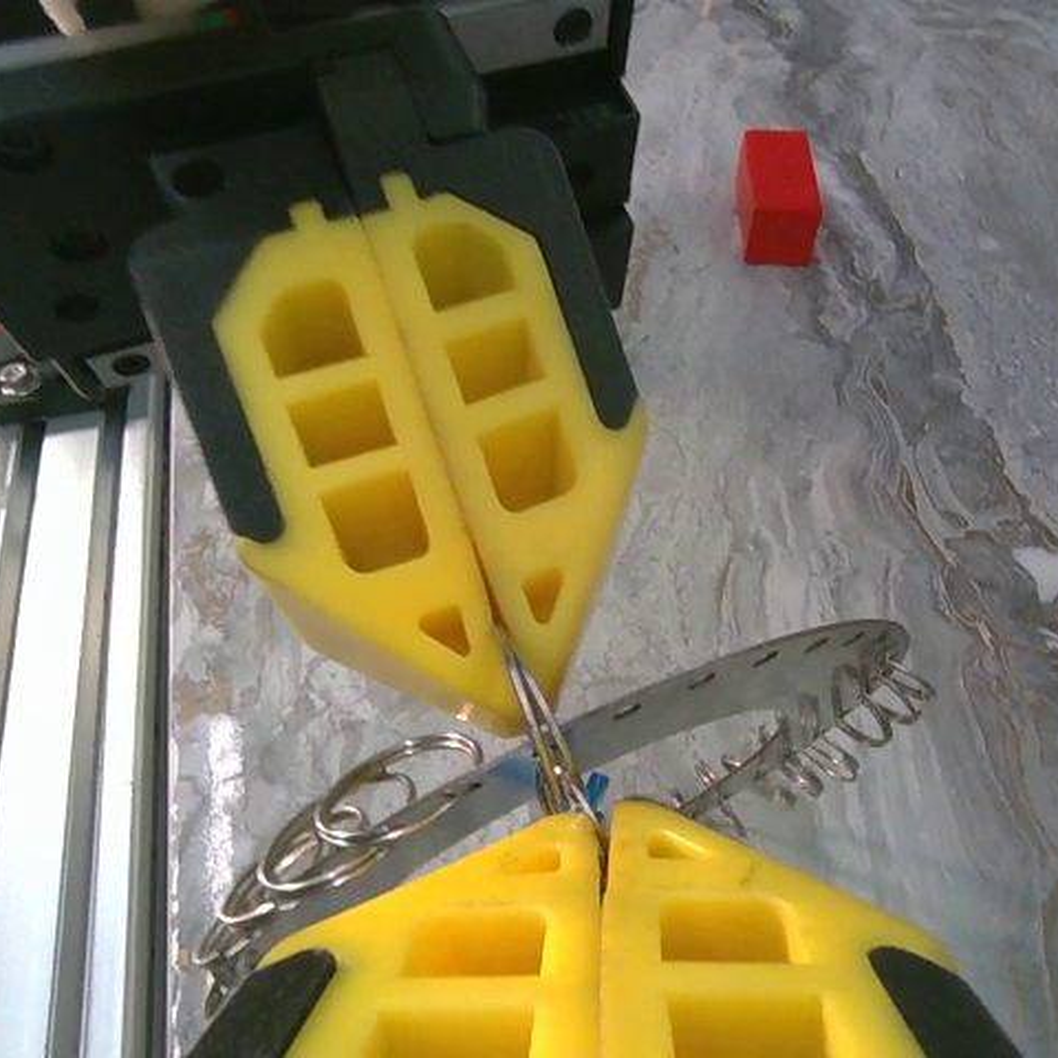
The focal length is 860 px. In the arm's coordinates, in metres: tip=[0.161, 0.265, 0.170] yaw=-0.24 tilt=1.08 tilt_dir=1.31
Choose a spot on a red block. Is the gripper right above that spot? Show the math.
Red block: pixel (776, 181)
Spot straight below the gripper: (579, 1032)
Error right in the image ≈ 0.086 m
Error up in the image ≈ 0.313 m
Image right, in the arm's axes = (cos(yaw), sin(yaw)) = (cos(-0.24), sin(-0.24)) = (0.971, -0.238)
Image up, in the arm's axes = (-sin(yaw), cos(yaw)) = (0.238, 0.971)
Move = error right × image right + error up × image up = 0.086 × (0.971, -0.238) + 0.313 × (0.238, 0.971) = (0.158, 0.283) m
Target = tip + move = (0.161, 0.265) + (0.158, 0.283) = (0.319, 0.548) m
Length of the move = √(0.158² + 0.283²) = 0.324 m
Lined up (within 0.02 m)? 0.324 ≥ 0.02, so no
